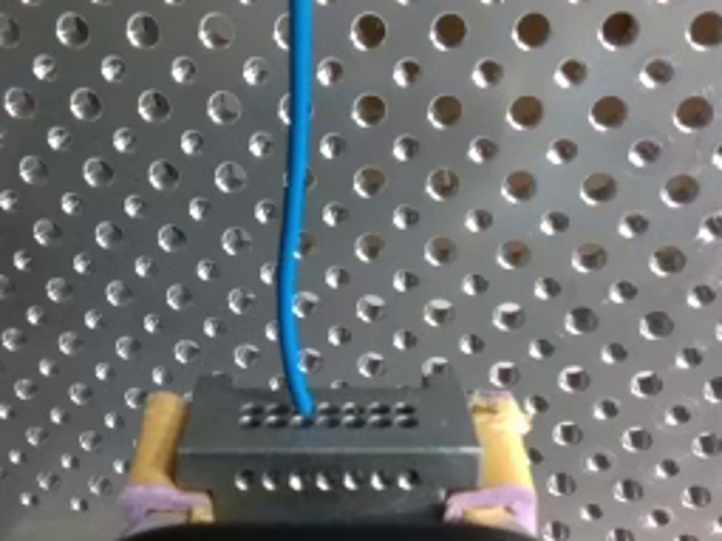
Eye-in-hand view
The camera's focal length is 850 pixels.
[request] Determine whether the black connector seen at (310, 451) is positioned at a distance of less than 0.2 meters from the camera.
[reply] yes
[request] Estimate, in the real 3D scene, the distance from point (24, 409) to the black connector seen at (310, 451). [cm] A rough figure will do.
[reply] ~22 centimeters
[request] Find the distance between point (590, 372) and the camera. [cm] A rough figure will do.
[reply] ~25 centimeters
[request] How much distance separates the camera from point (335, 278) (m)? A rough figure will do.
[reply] ~0.26 meters
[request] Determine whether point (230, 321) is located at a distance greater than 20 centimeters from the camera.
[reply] yes
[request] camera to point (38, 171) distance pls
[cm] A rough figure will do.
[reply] ~25 centimeters
